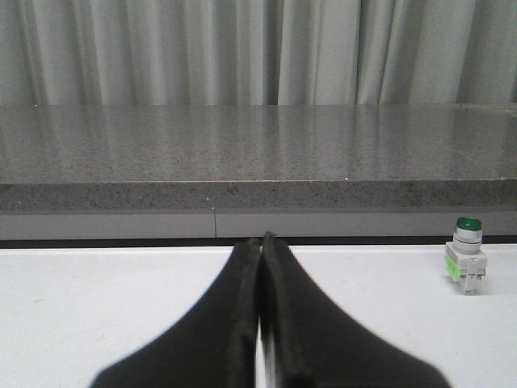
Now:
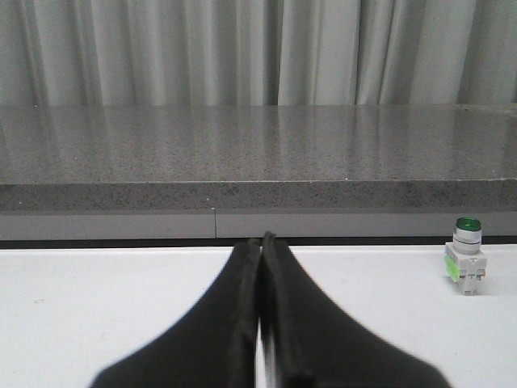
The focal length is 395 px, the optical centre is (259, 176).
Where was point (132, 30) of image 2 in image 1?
[132, 29]
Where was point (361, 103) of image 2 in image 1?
[361, 102]
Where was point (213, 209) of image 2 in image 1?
[213, 209]
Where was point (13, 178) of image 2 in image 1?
[12, 177]
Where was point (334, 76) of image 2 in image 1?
[333, 76]
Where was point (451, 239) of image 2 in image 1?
[451, 239]
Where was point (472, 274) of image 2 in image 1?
[472, 274]
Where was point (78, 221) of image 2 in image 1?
[78, 220]
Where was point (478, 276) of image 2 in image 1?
[479, 276]
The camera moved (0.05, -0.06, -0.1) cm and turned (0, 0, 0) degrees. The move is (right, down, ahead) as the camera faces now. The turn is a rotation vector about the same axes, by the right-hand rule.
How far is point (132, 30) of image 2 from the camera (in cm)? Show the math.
Same point in image 1: (132, 29)
Lens distortion: small
With the camera's turn undone = (132, 29) rotated by (0, 0, 0) degrees = (132, 29)
Disparity in y = 29 - 30 = -1 px, too small to triangulate
Depth by eye ≈ 105.0 cm
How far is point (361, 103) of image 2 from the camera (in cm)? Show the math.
Same point in image 1: (361, 102)
Lens distortion: small
With the camera's turn undone = (361, 102) rotated by (0, 0, 0) degrees = (361, 102)
Disparity in y = 102 - 103 = -1 px, too small to triangulate
Depth by eye ≈ 108.0 cm
